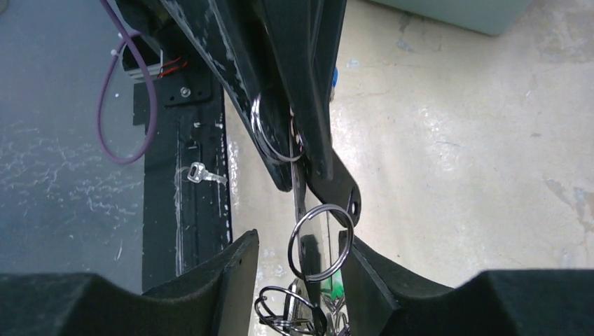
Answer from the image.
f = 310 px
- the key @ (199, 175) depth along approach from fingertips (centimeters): 18.1
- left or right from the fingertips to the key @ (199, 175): left
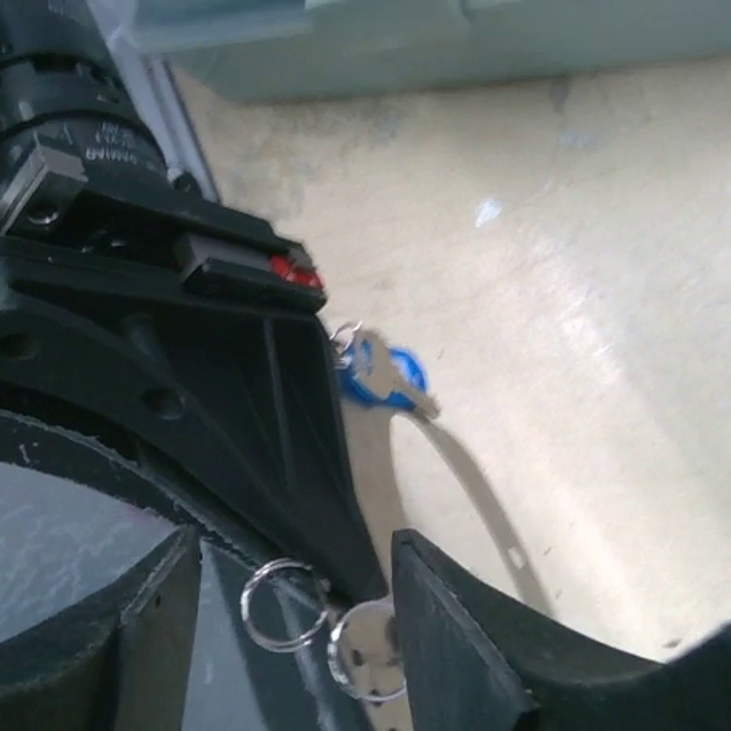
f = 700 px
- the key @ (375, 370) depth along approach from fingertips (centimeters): 9.6
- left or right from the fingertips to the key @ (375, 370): right
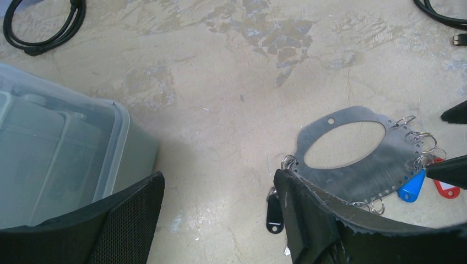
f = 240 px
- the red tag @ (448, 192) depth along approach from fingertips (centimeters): 5.4
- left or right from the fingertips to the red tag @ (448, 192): right
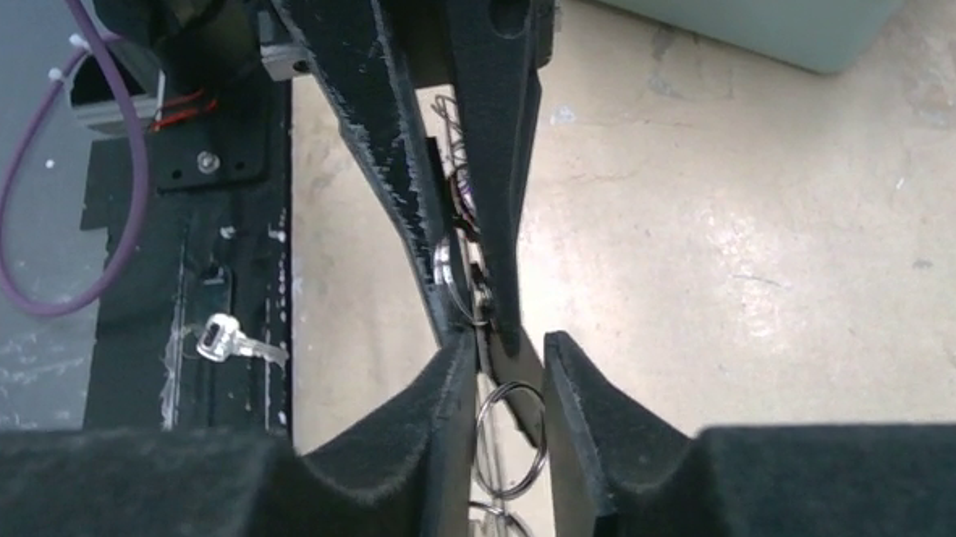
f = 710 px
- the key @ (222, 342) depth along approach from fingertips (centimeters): 13.2
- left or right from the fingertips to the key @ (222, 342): left
